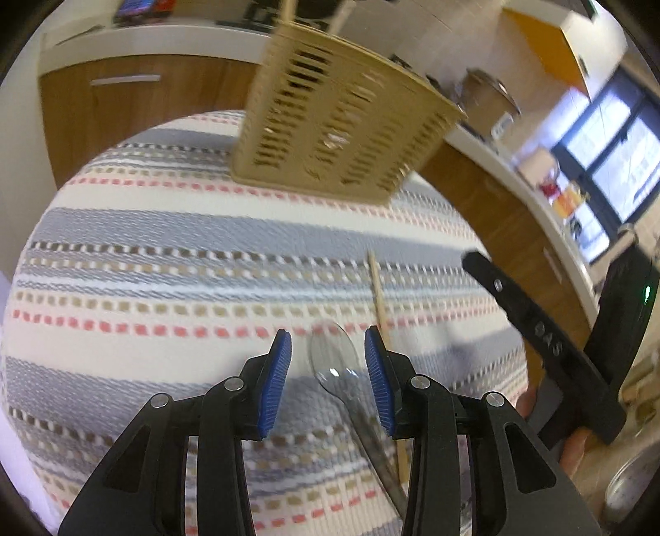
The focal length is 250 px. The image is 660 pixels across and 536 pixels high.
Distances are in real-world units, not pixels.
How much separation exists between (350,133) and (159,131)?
0.21m

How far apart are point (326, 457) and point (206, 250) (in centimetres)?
16.0

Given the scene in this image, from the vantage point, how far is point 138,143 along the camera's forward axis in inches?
7.03

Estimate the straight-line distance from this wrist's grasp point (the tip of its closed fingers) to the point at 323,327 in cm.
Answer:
4.5

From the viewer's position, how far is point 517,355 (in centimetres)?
27.4

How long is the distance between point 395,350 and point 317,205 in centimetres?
14.9

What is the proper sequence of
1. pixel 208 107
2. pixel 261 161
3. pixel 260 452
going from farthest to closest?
1. pixel 208 107
2. pixel 261 161
3. pixel 260 452

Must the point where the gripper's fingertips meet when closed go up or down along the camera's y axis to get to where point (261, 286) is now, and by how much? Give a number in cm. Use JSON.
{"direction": "up", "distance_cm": 2.6}

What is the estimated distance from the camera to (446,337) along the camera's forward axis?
0.737 feet

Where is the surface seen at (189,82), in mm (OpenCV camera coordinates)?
(-225, -308, 273)

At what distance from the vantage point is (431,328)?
222 millimetres

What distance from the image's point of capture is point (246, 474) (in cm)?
10.3

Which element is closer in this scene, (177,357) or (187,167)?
(177,357)

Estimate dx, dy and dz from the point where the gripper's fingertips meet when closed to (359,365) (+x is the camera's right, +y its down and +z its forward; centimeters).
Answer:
(2.1, 3.0, 3.9)

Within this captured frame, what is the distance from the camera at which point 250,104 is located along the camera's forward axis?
160mm

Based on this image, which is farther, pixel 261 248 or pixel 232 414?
pixel 261 248

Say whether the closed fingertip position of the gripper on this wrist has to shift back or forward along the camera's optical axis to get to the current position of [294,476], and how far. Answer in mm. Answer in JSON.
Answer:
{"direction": "back", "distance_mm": 18}

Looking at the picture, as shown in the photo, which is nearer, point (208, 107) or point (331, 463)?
point (331, 463)

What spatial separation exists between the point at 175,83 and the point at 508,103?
101.7cm

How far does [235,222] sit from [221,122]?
166mm

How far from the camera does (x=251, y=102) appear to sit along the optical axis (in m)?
0.16

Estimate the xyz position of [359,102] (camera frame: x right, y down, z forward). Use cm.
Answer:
(2.3, -13.0, 16.1)

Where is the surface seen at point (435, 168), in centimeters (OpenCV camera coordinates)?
(27.5, -27.5, 57.7)

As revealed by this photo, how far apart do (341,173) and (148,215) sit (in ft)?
0.57

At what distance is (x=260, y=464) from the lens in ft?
0.36

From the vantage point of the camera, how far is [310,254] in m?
0.20

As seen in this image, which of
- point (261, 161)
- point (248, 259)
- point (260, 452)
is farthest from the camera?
point (261, 161)
